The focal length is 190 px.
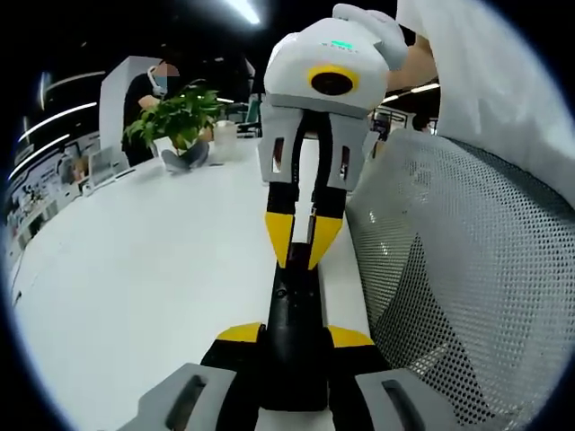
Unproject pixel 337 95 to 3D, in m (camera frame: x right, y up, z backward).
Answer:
(0.023, 0.082, -0.091)

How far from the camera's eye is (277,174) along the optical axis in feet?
0.438

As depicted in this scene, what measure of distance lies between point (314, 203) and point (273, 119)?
0.071 metres

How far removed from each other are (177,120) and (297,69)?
0.598 metres

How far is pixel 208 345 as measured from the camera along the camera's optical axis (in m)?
0.109

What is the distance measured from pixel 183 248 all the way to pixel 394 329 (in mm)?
234

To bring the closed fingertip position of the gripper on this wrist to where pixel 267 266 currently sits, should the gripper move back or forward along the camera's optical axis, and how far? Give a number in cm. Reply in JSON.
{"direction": "forward", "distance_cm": 6.1}

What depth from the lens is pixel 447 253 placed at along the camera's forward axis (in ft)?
0.346

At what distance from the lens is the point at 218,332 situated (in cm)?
11.9

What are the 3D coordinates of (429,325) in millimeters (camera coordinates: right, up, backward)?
(89, -64, -95)

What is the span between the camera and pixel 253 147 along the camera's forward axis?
2.886 feet

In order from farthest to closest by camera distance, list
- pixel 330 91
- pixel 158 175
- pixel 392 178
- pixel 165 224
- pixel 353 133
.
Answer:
pixel 158 175 → pixel 165 224 → pixel 392 178 → pixel 353 133 → pixel 330 91

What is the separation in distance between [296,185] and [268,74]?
0.083 m

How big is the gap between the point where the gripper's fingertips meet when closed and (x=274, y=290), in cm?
2.7

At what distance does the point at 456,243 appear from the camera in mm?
100

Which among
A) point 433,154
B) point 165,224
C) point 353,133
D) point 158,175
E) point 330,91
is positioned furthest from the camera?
point 158,175

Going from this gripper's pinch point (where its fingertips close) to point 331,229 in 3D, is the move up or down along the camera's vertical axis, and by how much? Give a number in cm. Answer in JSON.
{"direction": "up", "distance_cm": 5.2}

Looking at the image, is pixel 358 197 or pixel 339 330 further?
pixel 358 197

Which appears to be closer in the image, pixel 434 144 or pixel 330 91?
pixel 330 91

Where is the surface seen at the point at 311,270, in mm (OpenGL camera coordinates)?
(11, -33, -161)

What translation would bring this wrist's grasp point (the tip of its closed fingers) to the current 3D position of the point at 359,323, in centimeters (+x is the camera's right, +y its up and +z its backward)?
(5.1, -2.2, -0.8)

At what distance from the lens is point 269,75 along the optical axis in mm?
84

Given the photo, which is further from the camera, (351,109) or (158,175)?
(158,175)

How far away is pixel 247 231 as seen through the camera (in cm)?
23.7

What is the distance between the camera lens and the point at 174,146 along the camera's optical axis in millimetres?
507

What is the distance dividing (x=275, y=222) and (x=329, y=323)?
88 mm

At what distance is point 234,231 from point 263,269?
83 millimetres
